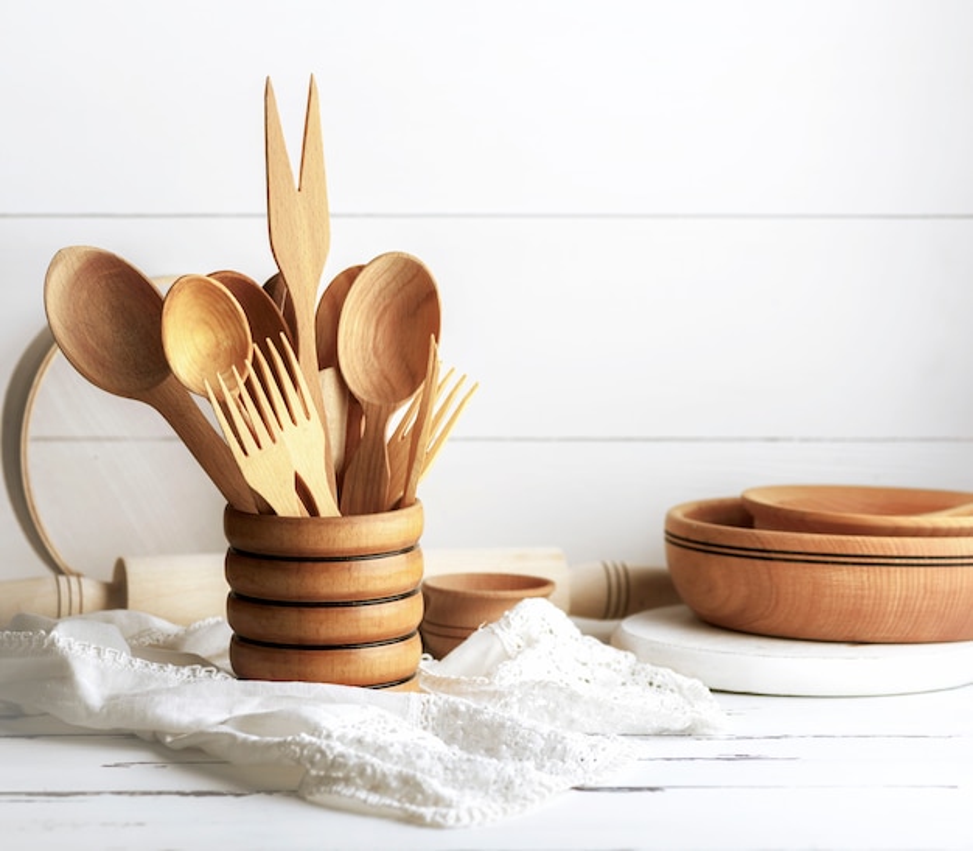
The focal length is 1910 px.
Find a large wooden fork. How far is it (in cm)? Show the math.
Location: (299, 232)
Endpoints: (268, 80), (333, 493)
Size in the image = √((333 − 268)² + (493 − 80)²) = 418 px
Real size ≈ 21.7 cm
Depth = focal length × real size ÷ size in the image = 1910 × 21.7 ÷ 418 = 99.2 cm
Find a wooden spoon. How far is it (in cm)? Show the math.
Location: (131, 352)
Endpoints: (56, 255), (252, 511)
Size in the image = √((252 − 56)² + (511 − 255)²) = 322 px
Real size ≈ 16.4 cm
Depth = focal length × real size ÷ size in the image = 1910 × 16.4 ÷ 322 = 97.3 cm
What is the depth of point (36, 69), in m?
1.250
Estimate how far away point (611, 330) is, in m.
1.312
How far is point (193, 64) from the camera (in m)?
1.262
